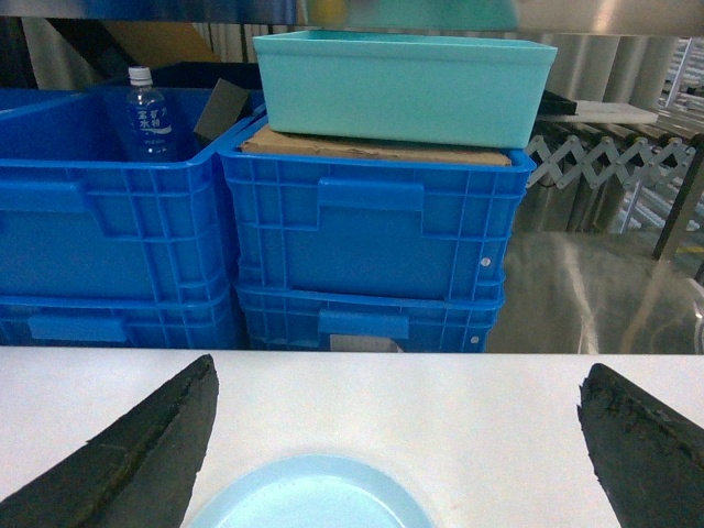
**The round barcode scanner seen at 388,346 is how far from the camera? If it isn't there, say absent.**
absent

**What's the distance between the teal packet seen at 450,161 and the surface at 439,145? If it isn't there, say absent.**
absent

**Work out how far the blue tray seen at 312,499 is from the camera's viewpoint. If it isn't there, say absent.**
34.4 cm.

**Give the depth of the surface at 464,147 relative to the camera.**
50.5 cm.

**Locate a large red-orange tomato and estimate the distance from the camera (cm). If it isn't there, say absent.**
absent

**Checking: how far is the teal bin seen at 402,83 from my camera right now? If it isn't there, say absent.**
46.6 cm.

